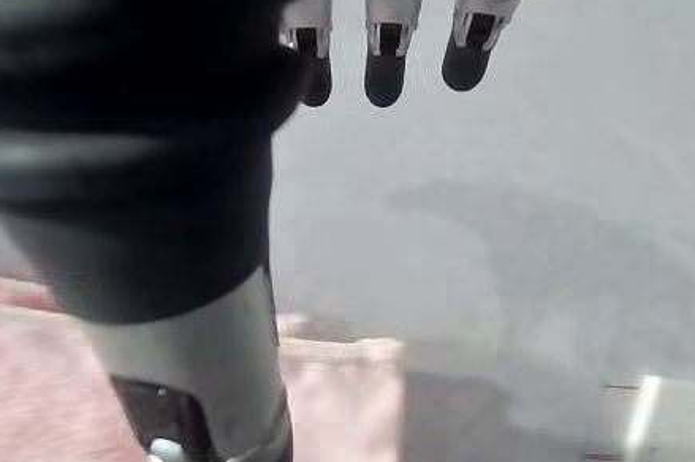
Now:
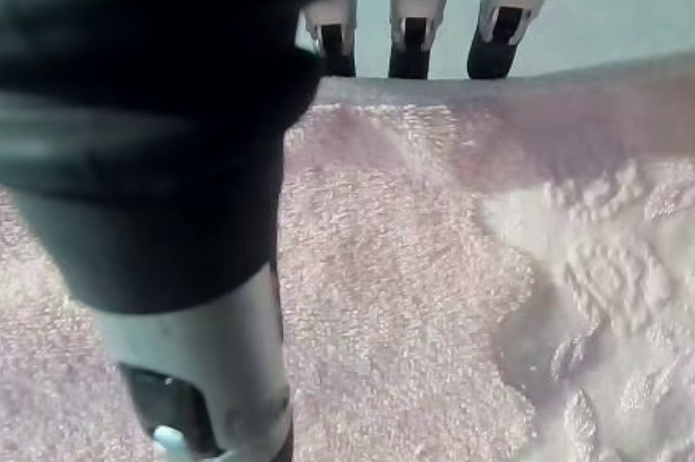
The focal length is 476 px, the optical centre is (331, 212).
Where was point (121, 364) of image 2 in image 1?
on the gripper
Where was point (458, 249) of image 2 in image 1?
hidden
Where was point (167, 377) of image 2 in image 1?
on the gripper
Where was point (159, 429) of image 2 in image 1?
on the gripper
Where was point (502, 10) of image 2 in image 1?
on the gripper
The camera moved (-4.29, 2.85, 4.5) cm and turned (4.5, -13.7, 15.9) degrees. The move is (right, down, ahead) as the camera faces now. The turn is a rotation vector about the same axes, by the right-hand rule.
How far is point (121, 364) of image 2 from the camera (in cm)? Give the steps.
Same point in image 1: it moves with the camera, so can't triangulate
Depth by eye ≈ 6.3 cm
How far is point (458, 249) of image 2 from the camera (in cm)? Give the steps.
Same point in image 1: hidden, so can't triangulate
Depth by eye ≈ 16.8 cm
